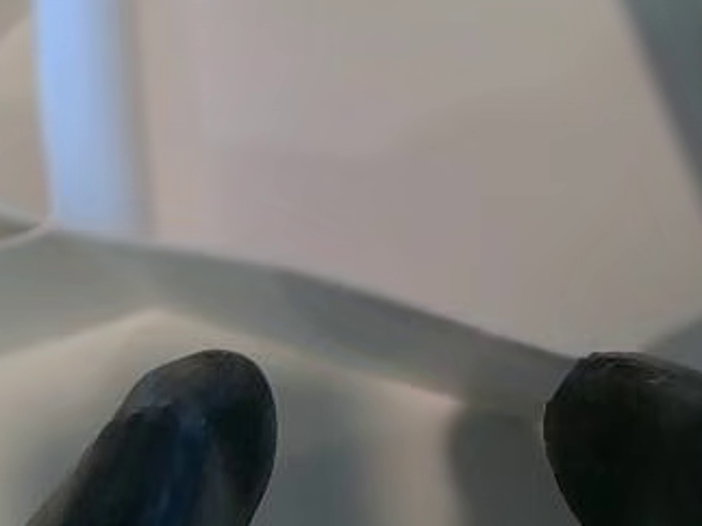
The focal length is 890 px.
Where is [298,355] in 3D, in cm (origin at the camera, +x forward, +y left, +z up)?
(12.7, 0.7, -1.3)

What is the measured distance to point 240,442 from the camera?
86 millimetres

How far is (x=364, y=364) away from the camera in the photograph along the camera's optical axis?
123 mm

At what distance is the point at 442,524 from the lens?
0.113 m

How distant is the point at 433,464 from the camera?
117 mm

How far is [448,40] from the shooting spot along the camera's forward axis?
0.147 meters

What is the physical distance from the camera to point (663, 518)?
0.252 ft

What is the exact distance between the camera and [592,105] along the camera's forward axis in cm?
13.4

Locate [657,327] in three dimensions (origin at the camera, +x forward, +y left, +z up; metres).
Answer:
(0.115, -0.040, -0.008)

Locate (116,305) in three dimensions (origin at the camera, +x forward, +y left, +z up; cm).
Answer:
(13.9, 3.7, -0.7)

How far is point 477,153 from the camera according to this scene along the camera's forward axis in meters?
0.135

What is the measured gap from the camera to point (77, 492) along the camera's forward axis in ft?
0.230
